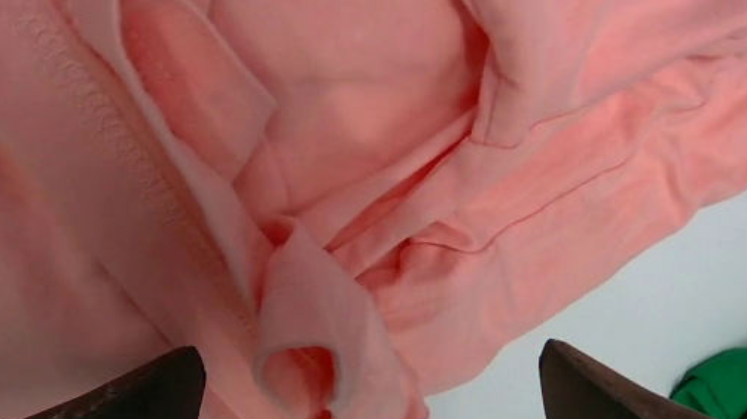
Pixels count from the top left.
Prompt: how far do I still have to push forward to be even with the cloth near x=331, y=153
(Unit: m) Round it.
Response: 0.06 m.

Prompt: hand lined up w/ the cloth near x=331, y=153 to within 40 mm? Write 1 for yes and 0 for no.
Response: 1

